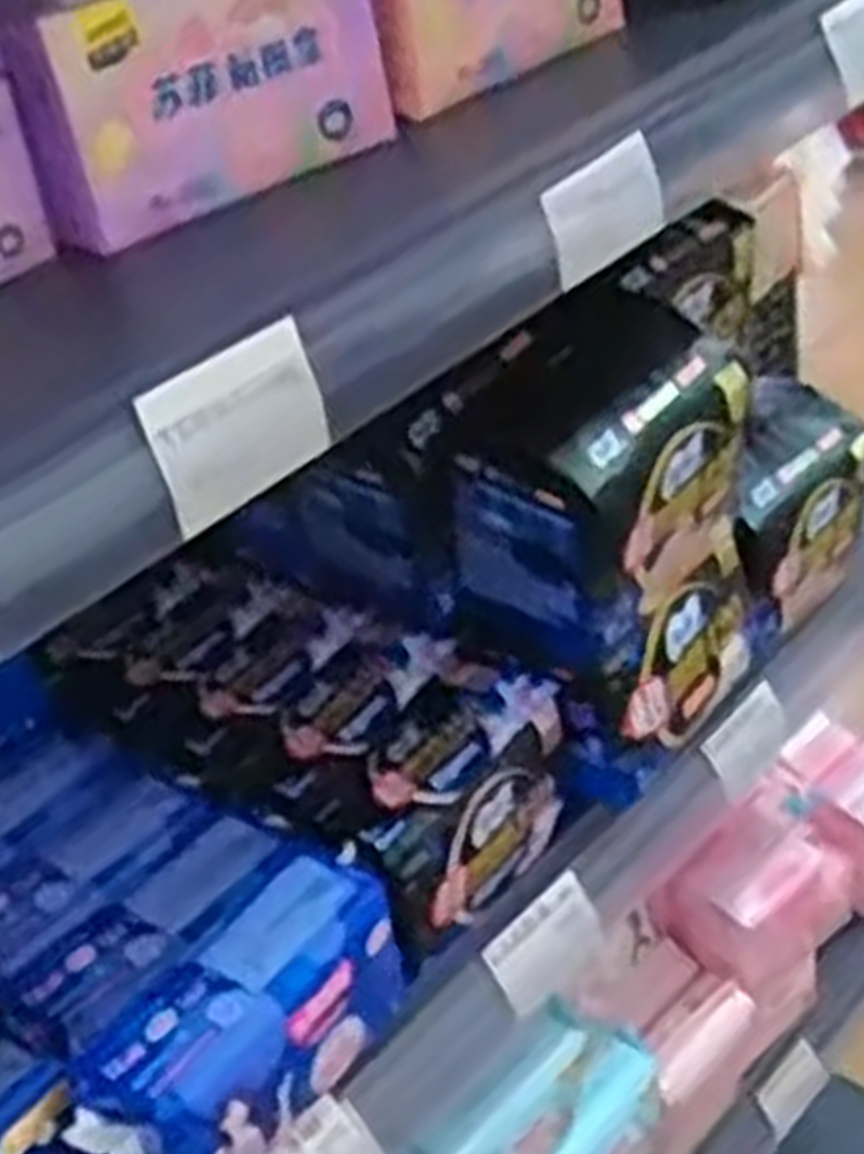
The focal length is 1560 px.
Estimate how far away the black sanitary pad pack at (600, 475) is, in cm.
77.1
